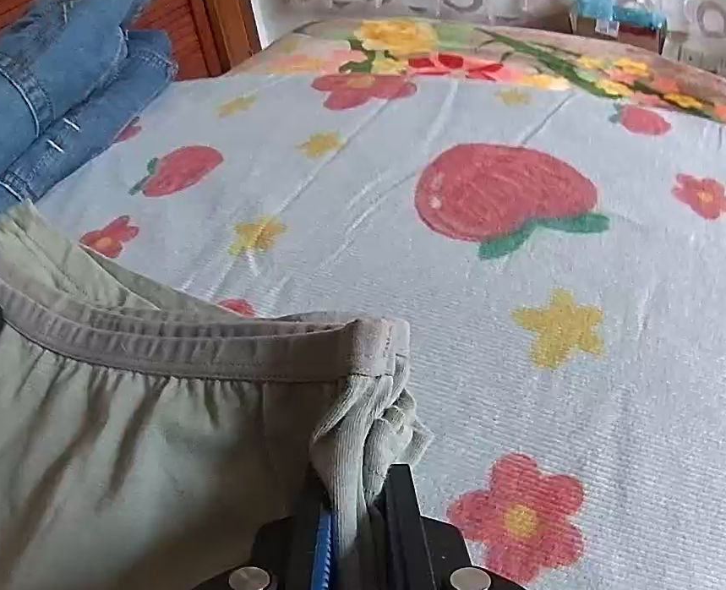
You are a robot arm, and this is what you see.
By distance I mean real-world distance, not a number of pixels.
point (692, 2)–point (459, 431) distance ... 74 inches.
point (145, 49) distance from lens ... 13 inches.
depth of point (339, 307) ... 7 inches.
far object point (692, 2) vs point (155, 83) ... Point (692, 2).
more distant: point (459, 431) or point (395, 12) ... Point (395, 12).
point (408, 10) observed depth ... 72 inches.
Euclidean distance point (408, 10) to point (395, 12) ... 2 inches.
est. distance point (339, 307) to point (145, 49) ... 11 inches.
